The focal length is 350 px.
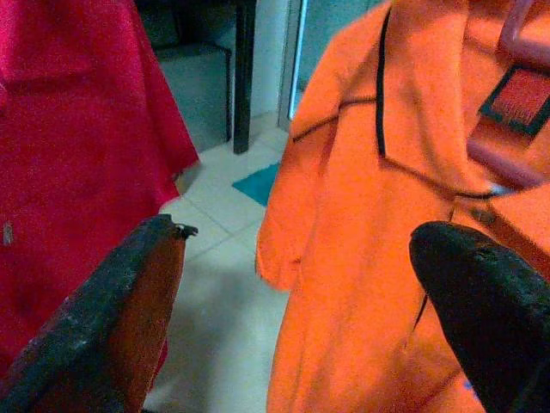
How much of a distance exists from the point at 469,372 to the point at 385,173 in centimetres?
16.6

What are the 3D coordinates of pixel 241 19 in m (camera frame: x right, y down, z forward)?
(-0.117, -0.659, 1.247)

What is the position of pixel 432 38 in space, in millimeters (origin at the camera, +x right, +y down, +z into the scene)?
(86, -89, 187)

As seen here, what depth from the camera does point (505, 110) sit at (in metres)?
0.17

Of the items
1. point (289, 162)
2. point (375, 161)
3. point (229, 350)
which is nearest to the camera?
point (375, 161)

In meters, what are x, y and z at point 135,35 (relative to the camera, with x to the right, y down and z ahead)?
(-0.143, -0.171, 0.356)

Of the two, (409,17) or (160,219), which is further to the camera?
(409,17)

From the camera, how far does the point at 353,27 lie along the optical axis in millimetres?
244

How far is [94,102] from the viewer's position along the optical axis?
347 mm

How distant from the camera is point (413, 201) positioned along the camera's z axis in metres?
0.21

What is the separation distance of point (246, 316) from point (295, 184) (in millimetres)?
671

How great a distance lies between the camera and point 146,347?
0.07 meters

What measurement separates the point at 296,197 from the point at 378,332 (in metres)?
0.14

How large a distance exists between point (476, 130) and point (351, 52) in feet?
0.34

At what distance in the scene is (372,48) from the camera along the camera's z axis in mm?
224

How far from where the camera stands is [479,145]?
18.3 centimetres

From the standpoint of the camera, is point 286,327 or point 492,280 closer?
point 492,280

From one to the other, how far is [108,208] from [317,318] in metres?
0.26

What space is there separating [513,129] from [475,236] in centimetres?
12.0

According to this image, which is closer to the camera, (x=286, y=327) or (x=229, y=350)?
(x=286, y=327)

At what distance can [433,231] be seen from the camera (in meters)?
0.09

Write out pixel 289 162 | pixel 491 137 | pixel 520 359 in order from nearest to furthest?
pixel 520 359 < pixel 491 137 < pixel 289 162

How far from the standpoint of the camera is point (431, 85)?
0.19 metres
